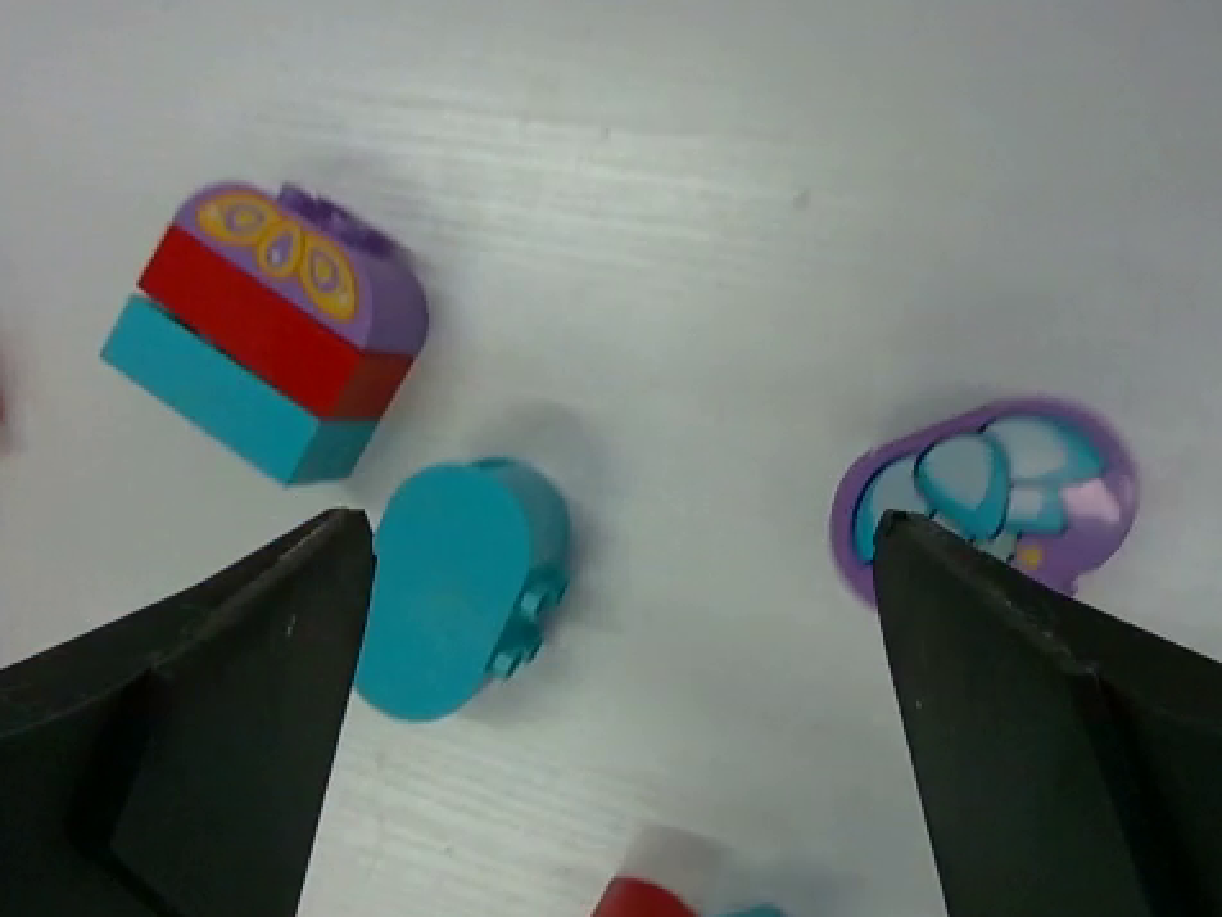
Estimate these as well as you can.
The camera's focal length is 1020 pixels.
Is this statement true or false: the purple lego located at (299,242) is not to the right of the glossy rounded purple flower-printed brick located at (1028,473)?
true

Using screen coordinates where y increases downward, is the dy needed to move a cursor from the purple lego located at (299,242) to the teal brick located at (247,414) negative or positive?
positive

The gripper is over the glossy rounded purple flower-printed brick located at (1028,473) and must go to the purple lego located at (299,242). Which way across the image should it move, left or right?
left

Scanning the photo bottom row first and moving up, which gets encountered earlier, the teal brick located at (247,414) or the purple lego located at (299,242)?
the teal brick

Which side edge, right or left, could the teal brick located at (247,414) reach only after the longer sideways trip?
right

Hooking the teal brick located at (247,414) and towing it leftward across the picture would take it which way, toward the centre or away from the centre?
away from the centre

